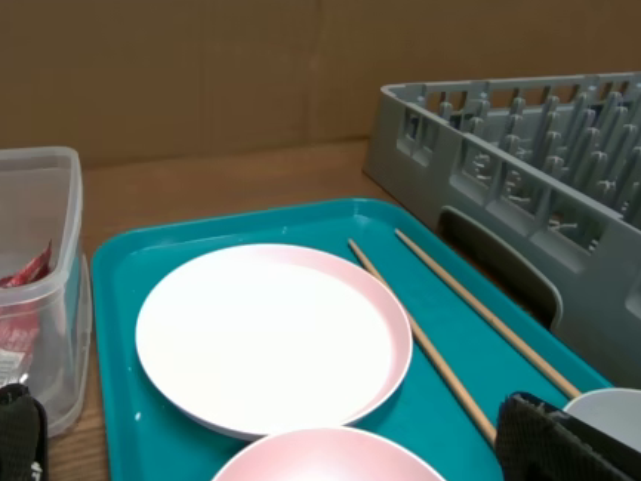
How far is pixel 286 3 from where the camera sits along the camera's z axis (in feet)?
1.843

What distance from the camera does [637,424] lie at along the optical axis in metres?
0.279

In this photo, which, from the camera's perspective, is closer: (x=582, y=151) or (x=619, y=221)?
(x=619, y=221)

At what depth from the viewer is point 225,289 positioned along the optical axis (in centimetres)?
37.3

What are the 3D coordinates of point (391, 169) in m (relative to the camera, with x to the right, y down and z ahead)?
(0.080, -0.081, 0.562)

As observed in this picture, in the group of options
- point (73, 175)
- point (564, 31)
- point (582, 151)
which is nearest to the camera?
point (73, 175)

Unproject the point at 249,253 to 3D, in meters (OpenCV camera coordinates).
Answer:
(-0.060, 0.011, 0.399)

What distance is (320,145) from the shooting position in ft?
2.222

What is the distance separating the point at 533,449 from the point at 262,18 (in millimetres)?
567

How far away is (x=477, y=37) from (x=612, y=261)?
46.0 cm

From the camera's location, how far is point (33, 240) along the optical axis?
366mm

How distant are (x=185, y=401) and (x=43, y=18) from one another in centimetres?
42.6

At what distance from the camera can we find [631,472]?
0.068m

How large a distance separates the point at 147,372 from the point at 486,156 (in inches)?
13.45

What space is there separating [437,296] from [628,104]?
533 mm

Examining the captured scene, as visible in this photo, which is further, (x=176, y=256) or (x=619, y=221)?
(x=176, y=256)

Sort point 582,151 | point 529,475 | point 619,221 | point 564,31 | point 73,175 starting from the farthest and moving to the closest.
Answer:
1. point 564,31
2. point 582,151
3. point 619,221
4. point 73,175
5. point 529,475

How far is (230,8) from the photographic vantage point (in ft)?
1.763

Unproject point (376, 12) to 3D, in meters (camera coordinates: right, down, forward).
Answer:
(0.069, -0.287, 0.614)

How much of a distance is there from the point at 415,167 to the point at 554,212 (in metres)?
0.162

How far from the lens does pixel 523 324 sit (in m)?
0.375

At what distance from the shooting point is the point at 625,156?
58.4cm
